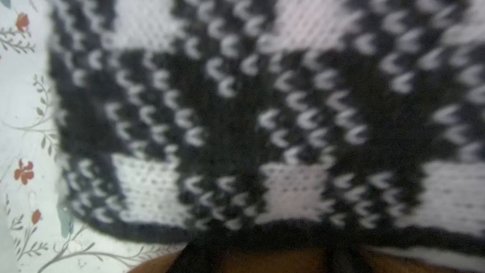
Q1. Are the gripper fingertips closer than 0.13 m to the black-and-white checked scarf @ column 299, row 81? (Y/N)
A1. Y.

